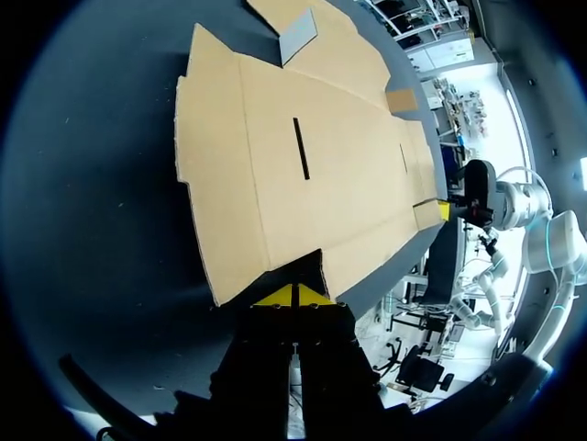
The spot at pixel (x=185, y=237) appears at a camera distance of 8.0 cm.
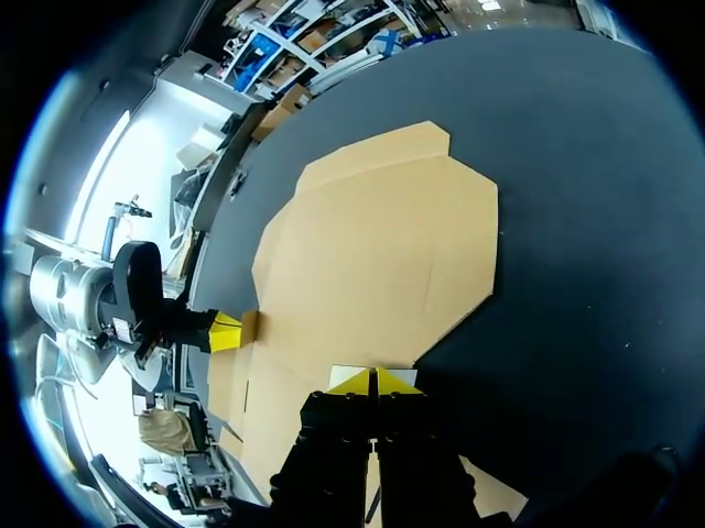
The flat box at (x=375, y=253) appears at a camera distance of 15.4 cm.
